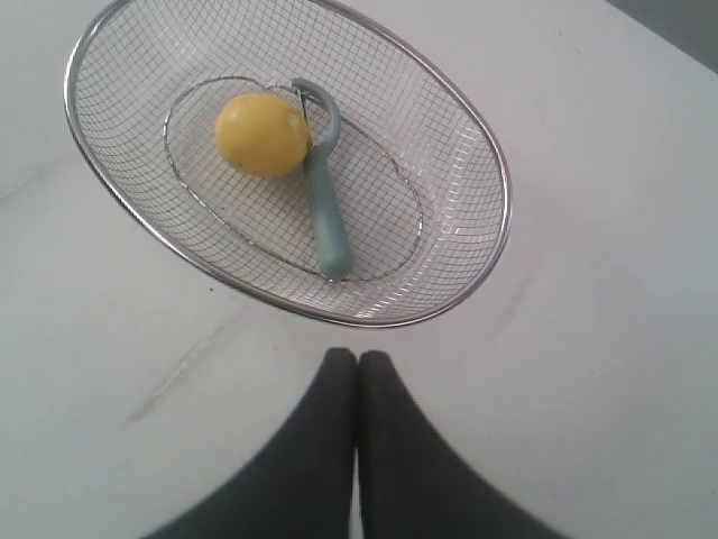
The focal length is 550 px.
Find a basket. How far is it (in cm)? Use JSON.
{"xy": [494, 168], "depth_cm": 37.9}
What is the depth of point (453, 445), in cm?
37.0
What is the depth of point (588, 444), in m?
0.379
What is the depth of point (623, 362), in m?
0.402
